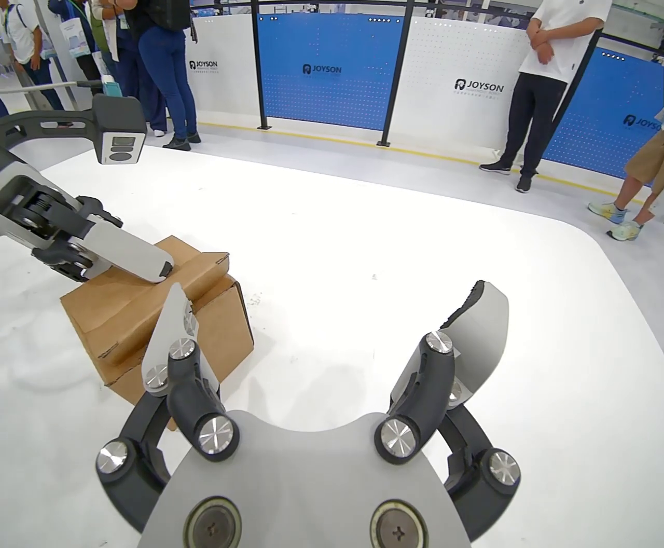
what is distance of point 172,206 to the camera
I need it in cm. Roughly is fine. Don't use digits. thirty-eight centimetres
what is distance of point 409,270 to the camera
I need it in cm. Roughly is fine. Don't use digits. twenty-eight centimetres
what is distance of point 114,238 to the camera
I need it in cm. Roughly is fine. Don't use digits. fifteen centimetres
what is distance of point 393,49 to the camera
I need it in cm. Roughly is fine. Don't use digits. two hundred fifteen centimetres
what is distance of point 505,69 to the camera
I need it in cm. Roughly is fine. Don't use digits. one hundred ninety-nine centimetres
